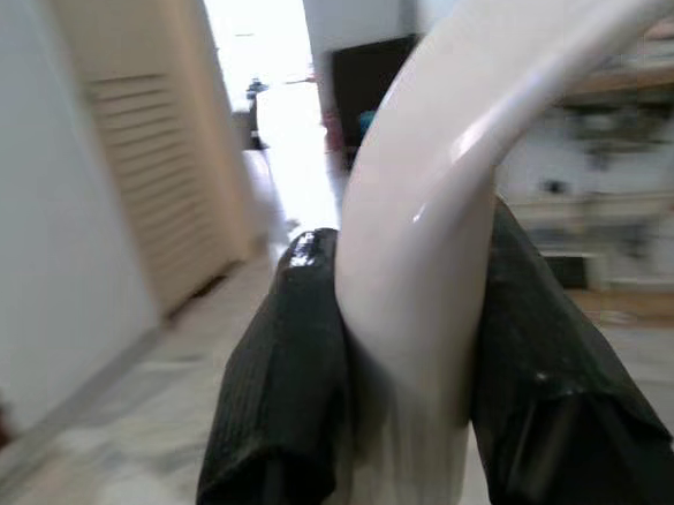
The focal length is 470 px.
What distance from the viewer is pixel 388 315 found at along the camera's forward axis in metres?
0.060

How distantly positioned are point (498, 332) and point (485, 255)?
10 millimetres

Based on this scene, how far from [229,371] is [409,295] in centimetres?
2.5

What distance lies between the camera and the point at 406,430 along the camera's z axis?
0.070 meters

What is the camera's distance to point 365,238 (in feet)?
0.195

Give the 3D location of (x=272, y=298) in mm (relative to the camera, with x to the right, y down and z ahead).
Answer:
(-9, 6, 66)

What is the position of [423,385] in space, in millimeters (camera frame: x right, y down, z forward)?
(12, 19, 65)

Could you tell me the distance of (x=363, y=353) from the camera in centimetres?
6.5

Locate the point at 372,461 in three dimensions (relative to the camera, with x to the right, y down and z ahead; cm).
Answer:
(0.6, 3.4, 7.5)

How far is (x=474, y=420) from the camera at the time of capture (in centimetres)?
6.6

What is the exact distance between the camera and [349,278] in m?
0.062

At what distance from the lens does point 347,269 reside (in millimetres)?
62

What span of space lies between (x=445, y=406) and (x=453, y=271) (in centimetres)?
2.3

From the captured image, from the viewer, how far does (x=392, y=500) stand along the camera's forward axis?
80 mm

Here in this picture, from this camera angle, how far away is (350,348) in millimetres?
65
